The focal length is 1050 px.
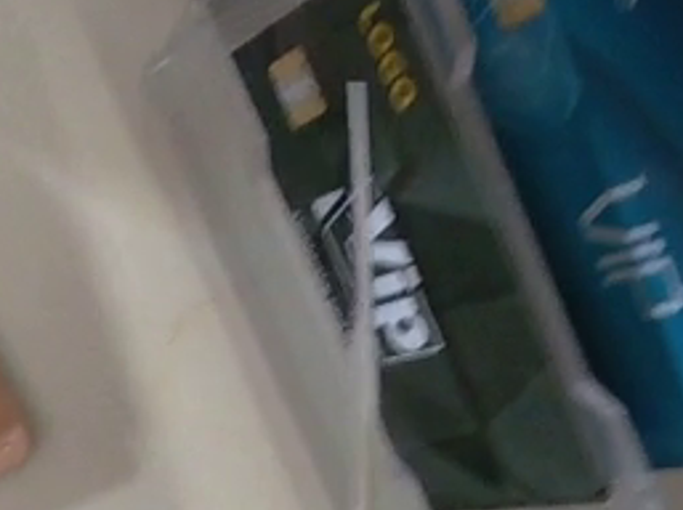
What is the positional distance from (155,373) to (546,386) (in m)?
0.08

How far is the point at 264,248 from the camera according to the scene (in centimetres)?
19.9

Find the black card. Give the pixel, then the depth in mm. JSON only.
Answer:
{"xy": [434, 346], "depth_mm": 160}

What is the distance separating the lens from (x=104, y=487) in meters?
0.20

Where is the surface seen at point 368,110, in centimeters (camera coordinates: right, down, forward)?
(0.4, -2.1, 15.6)

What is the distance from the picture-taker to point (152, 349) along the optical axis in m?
0.20

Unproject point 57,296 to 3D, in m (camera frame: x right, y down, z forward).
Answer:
(-0.055, 0.008, 0.201)

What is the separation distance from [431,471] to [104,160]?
0.280 feet

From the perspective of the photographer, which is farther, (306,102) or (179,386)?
(179,386)

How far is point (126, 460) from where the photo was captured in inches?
7.98

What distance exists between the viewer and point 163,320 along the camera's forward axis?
0.20 m

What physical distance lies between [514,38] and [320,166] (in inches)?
1.37

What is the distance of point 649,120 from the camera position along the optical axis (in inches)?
5.62

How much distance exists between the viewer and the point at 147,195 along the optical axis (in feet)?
0.65

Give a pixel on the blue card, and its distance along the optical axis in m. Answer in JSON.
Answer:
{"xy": [647, 229], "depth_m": 0.145}

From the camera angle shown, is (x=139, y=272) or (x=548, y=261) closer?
(x=548, y=261)

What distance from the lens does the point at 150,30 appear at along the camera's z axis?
0.646 feet

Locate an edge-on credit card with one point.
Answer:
[357, 389]

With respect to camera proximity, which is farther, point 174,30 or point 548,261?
point 174,30
